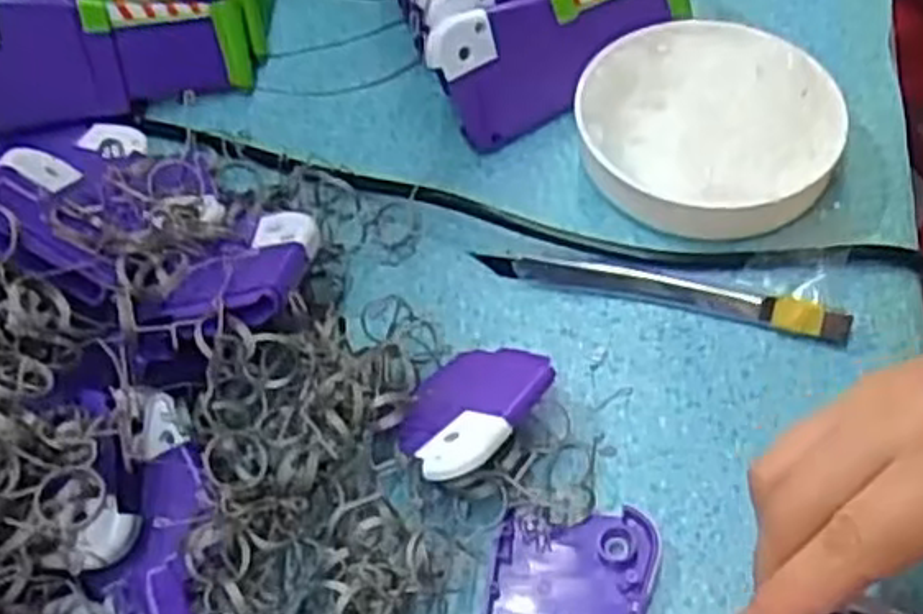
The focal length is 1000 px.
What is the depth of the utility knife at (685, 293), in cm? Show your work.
Edge pixels: (477, 253), (853, 329)
Physical span parallel to the image plane ≈ 14.5 cm
Span in the image = √((853 − 477)² + (329 − 253)²) = 384 px
Depth = focal length × physical span ÷ span in the image = 1000 × 14.5 ÷ 384 = 37.8 cm
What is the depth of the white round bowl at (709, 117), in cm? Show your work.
Edge pixels: (576, 127), (848, 127)
Physical span parallel to the image plane ≈ 11.1 cm
Span in the image = 848 − 576 = 272 px
Depth = focal length × physical span ÷ span in the image = 1000 × 11.1 ÷ 272 = 40.8 cm
